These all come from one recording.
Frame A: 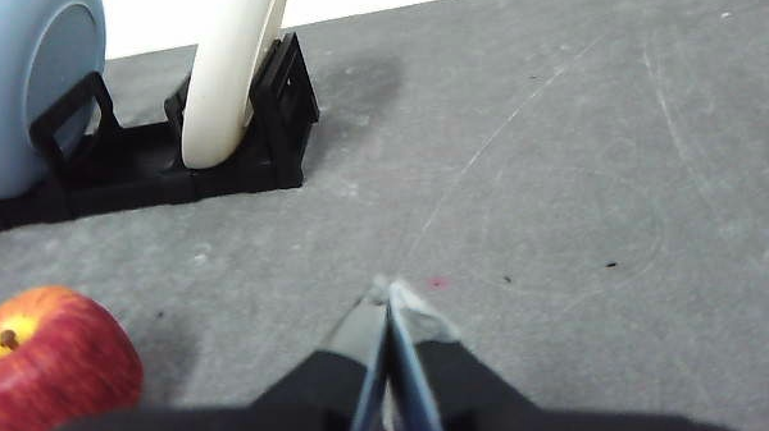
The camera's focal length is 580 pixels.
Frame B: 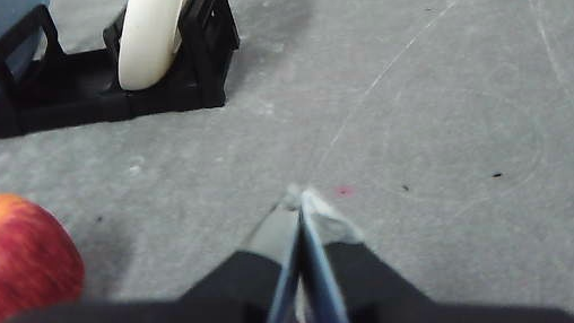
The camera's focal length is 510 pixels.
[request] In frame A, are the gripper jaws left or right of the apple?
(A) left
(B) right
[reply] (B)
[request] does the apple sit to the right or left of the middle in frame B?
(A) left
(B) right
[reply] (A)
